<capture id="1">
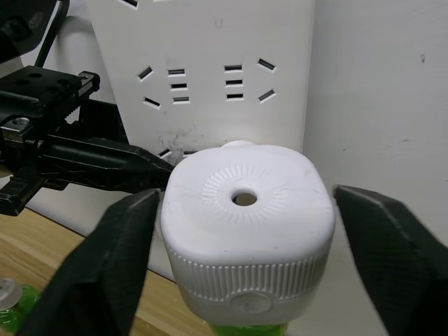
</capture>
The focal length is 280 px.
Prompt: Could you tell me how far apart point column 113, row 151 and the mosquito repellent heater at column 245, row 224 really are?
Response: Approximately 7.8 cm.

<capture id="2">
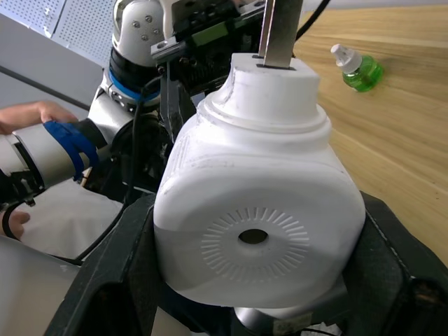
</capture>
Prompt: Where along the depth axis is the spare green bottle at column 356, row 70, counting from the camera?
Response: Approximately 36.2 cm.

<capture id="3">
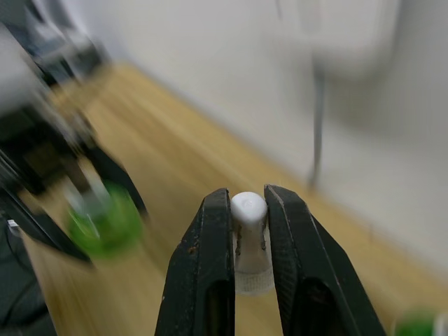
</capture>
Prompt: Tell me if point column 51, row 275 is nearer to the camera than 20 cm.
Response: No.

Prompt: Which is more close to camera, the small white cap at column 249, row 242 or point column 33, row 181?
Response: The small white cap at column 249, row 242.

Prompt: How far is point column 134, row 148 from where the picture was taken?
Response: Approximately 39.9 cm.

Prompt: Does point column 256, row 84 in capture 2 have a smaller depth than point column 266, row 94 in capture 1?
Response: Yes.

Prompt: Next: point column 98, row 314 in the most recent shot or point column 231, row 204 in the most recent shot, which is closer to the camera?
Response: Point column 231, row 204 in the most recent shot.

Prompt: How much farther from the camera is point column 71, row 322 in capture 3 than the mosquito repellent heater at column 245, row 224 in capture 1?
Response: 16.9 cm.

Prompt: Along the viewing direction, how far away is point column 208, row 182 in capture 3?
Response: Approximately 34.0 cm.

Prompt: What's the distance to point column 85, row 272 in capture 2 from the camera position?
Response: Approximately 6.0 cm.

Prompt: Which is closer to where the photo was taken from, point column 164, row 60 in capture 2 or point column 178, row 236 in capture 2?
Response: Point column 178, row 236 in capture 2.

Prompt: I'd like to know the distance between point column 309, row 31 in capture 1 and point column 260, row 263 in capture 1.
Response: Approximately 8.5 cm.

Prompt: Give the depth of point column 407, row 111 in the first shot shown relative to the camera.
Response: Approximately 15.4 cm.

